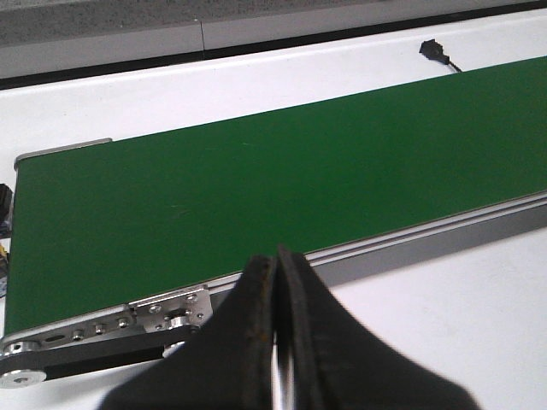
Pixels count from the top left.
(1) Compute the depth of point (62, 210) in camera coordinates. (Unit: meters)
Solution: 0.318 meters or so.
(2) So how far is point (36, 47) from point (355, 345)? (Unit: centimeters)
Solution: ~52.5 centimeters
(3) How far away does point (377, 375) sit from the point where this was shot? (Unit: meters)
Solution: I'd estimate 0.063 meters.
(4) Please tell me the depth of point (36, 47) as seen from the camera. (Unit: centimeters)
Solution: Depth: 47.6 centimeters.
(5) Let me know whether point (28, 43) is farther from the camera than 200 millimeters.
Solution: yes
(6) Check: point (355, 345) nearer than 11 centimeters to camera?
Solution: yes
